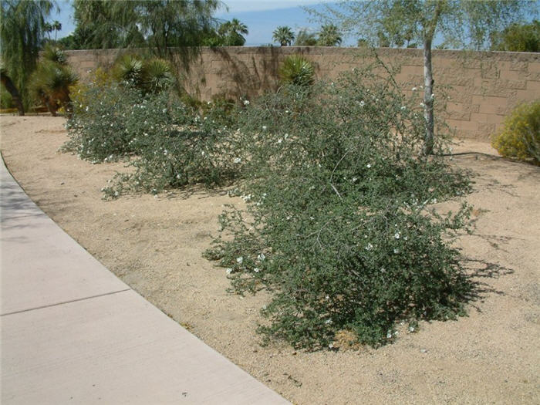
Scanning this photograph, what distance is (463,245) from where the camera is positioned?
695cm

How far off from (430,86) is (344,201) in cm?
557

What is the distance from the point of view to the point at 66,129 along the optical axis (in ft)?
43.4

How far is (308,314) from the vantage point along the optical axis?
4.99 m

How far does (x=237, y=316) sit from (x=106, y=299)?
124 centimetres

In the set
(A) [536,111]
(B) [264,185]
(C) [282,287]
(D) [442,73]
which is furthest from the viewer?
(D) [442,73]

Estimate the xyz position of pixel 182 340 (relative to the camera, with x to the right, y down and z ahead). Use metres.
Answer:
(-0.69, 1.08, 4.88)

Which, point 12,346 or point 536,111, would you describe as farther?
point 536,111

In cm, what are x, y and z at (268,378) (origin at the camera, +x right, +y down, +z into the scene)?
(-1, 124, 438)

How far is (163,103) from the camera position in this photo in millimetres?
10625

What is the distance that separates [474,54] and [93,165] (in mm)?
7650

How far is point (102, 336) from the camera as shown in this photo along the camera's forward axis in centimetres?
491

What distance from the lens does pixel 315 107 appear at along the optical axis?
27.6ft

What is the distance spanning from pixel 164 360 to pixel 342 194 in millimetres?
2853

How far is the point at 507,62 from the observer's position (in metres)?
12.6

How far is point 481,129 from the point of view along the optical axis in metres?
13.3

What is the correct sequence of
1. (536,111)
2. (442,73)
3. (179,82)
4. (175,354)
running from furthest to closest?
(179,82) > (442,73) > (536,111) > (175,354)

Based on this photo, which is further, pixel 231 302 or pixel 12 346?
pixel 231 302

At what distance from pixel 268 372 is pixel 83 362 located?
4.40ft

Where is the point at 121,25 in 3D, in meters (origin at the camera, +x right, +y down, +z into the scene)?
(-5.08, -6.07, 21.33)

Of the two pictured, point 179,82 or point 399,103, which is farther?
point 179,82

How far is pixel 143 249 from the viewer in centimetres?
716

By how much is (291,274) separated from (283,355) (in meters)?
0.65
